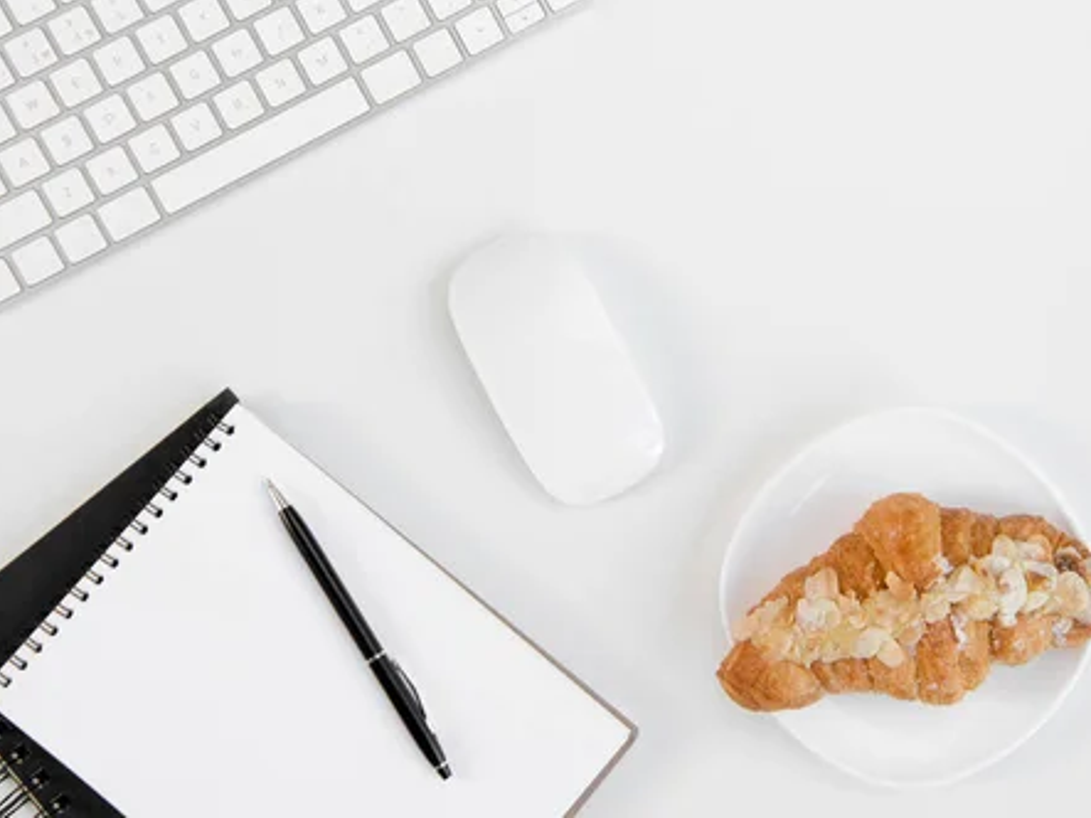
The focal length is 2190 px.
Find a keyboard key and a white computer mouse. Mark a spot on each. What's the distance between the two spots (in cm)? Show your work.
Keyboard key: at (259, 146), depth: about 87.8 cm
White computer mouse: at (555, 368), depth: about 86.7 cm
Offset across the image: about 14.9 cm
Depth offset = 87.8 - 86.7 = 1.1 cm
Distance = sqrt(offset across the image^2 + depth offset^2) = sqrt(14.9^2 + 1.1^2) = 14.9 cm
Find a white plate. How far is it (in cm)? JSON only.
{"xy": [826, 518], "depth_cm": 88.9}
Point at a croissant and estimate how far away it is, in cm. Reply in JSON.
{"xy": [919, 607], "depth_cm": 83.9}
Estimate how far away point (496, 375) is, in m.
0.870
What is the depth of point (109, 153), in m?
0.870
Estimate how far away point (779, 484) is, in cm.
88.1
